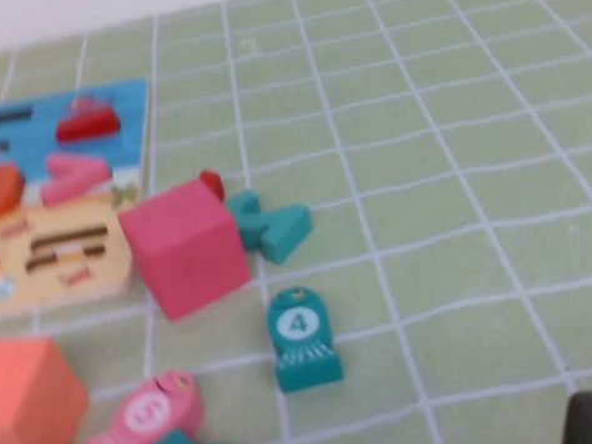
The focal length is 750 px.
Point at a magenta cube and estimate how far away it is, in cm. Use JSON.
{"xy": [186, 248], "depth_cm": 28.9}
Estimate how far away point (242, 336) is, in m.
0.296
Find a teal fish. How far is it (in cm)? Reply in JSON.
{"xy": [302, 341], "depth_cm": 27.1}
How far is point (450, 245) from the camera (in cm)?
31.9
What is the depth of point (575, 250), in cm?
30.8
